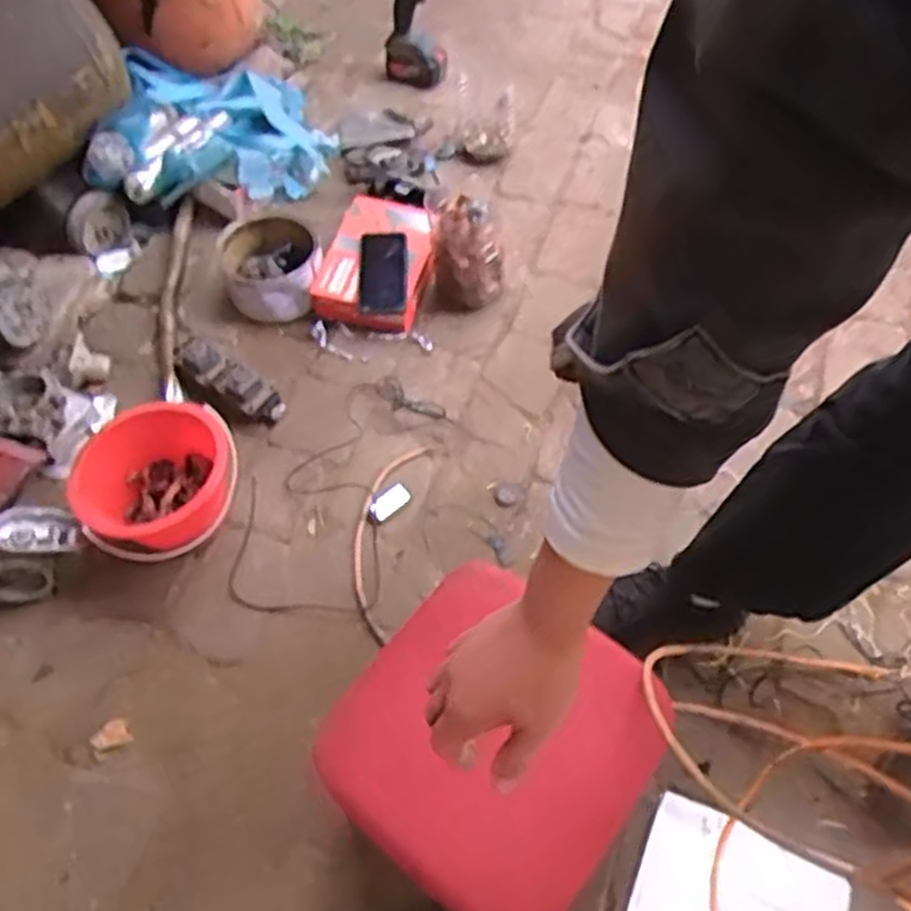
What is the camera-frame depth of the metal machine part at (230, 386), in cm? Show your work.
Edge pixels: (174, 350), (281, 418)
Actual size across the view: about 17.2 cm
Apparent size = sqrt((281 - 174)^2 + (418 - 350)^2) = 127 px
Focal length: about 830 px
Depth = focal length * actual size / apparent size = 830 * 17.2 / 127 = 112.4 cm
